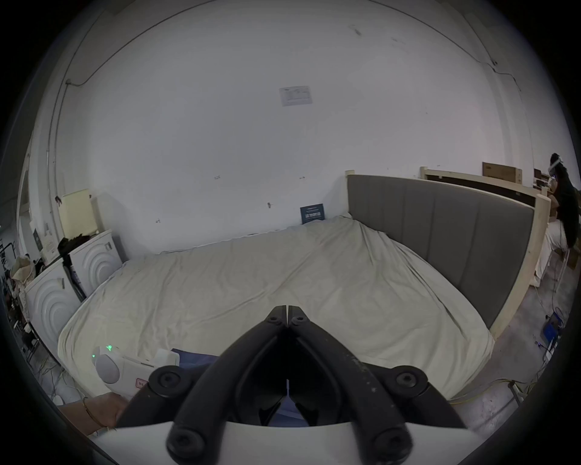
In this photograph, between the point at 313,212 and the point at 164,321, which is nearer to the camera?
the point at 164,321

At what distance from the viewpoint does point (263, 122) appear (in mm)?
1041

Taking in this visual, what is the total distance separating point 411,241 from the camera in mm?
546

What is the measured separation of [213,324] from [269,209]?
924 mm

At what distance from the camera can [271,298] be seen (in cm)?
53.4

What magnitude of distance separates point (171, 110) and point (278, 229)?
4.361 feet

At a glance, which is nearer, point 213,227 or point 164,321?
point 164,321

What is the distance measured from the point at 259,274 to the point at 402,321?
541mm

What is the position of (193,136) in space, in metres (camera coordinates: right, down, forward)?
(-0.715, -0.710, 1.011)

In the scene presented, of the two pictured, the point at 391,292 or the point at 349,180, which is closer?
the point at 391,292

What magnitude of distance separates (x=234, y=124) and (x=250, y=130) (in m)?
0.129

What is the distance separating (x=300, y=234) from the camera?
1.046 m

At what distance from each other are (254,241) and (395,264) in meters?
0.815

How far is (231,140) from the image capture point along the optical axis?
1061 millimetres

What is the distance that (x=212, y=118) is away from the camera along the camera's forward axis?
985mm

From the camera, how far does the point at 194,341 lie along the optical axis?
1.266 ft

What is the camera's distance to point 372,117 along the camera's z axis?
1.073 m

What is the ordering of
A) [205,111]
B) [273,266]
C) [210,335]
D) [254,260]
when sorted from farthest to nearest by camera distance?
[205,111] > [254,260] > [273,266] > [210,335]

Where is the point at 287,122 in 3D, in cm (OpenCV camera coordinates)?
(-1.9, -78.1, 105.8)

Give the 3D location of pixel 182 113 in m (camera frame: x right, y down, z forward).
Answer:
(-0.821, -0.907, 0.931)

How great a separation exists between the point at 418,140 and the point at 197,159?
6.215ft

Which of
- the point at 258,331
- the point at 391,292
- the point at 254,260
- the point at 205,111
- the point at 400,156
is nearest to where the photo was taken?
the point at 258,331

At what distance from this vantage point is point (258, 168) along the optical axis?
3.765 ft
